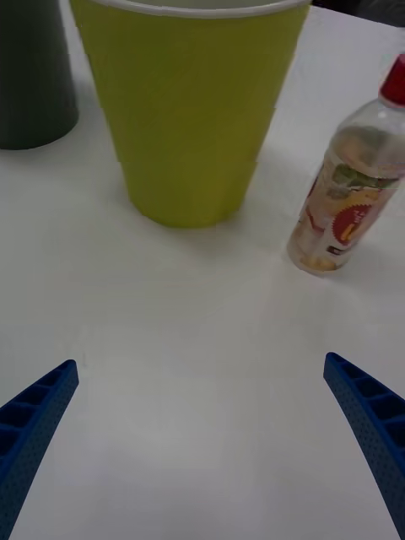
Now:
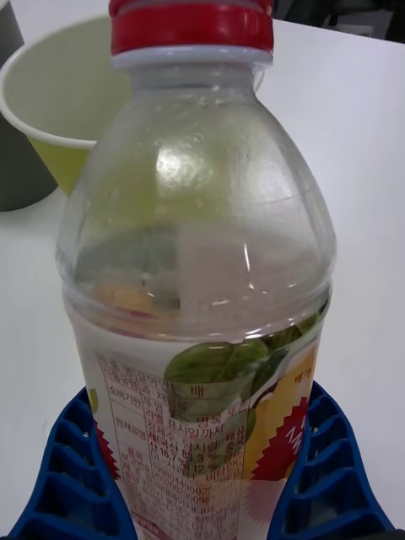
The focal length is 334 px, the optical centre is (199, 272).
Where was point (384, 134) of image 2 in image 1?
hidden
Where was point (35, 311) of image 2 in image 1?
[52, 244]
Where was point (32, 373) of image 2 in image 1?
[52, 301]
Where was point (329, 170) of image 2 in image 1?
hidden
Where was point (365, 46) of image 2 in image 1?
[369, 29]
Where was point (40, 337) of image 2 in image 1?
[58, 268]
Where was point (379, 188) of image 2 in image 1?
hidden
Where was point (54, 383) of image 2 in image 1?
[76, 311]
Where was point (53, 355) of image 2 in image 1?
[74, 285]
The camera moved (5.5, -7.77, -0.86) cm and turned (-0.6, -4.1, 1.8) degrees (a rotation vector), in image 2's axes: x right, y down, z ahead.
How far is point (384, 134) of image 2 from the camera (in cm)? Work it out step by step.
In image 1: hidden, so can't triangulate
Estimated depth: about 54.4 cm
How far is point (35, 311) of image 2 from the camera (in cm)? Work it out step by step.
In image 1: (52, 244)
Lens distortion: small
With the camera's turn undone = (52, 244) rotated by (0.6, 4.1, -1.8) degrees = (79, 245)
Shift in y = 245 - 311 = -66 px
Pixels from centre = 245 - 272 = -27 px
Depth = (focal length * move down - pixels from centre * move ahead) / shift = (334 * (-7.77) - (-27) * (-0.86)) / (-66) = (-2595.18 - 23.22) / (-66) = -2618.4 / (-66) = 39.7 cm
